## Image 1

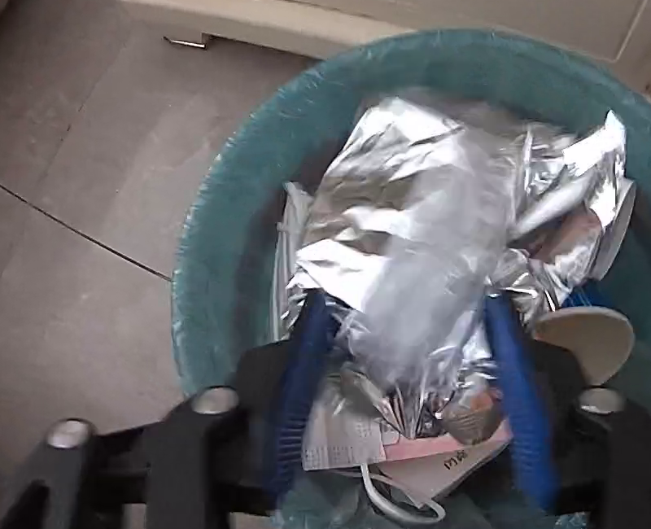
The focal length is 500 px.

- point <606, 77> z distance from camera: 0.190 meters
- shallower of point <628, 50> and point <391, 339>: point <391, 339>
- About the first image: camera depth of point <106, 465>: 0.076 meters
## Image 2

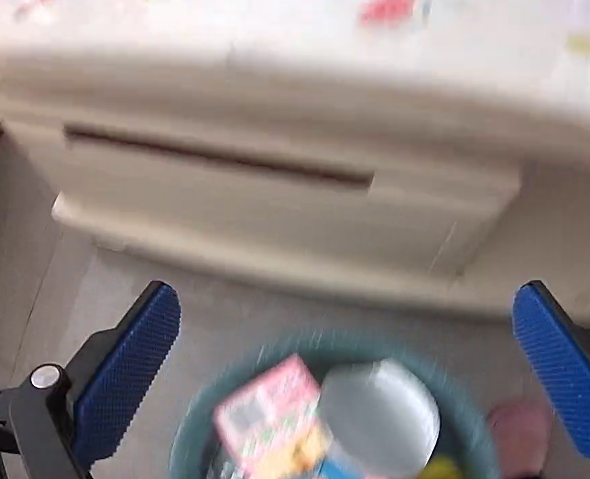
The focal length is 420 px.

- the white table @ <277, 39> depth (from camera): 0.208 meters
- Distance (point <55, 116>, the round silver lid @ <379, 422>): 0.392 meters
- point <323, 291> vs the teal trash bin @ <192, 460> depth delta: 0.226 meters
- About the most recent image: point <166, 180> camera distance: 0.394 meters
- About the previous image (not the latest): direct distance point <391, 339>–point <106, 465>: 0.063 meters
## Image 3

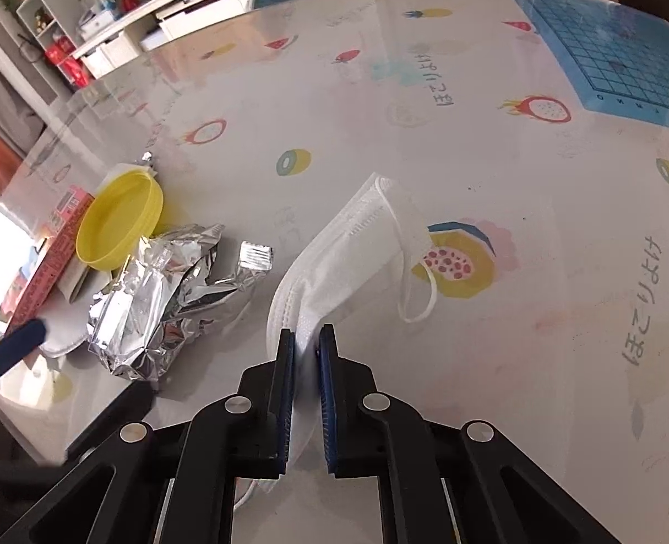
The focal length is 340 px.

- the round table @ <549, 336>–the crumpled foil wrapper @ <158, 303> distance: 0.198 meters
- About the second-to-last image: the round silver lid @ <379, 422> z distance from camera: 0.297 meters
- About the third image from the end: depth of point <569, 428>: 0.072 meters
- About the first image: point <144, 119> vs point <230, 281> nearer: point <230, 281>
